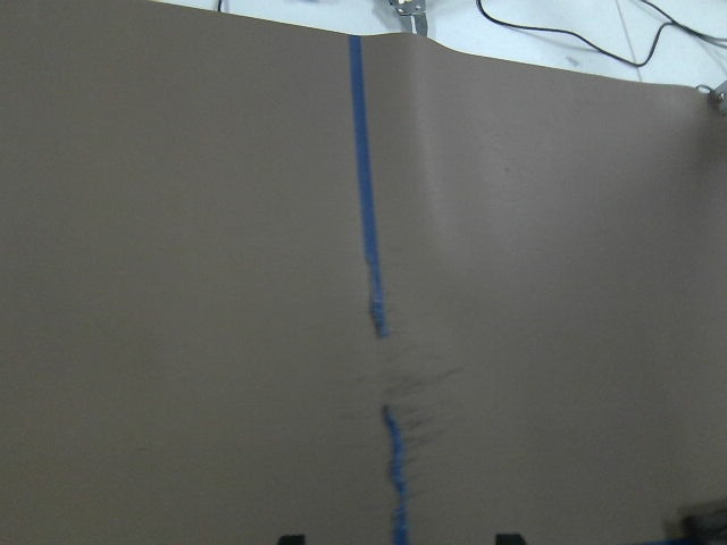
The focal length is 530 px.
1. What distance separates point (98, 428) from the camera?
29.2 cm
2. What distance separates point (644, 48) from the camera?
69.2 cm
3. What distance separates point (164, 270) from the camera?
33.1 cm
4. What distance separates point (139, 401) from the camera?
30.1 cm
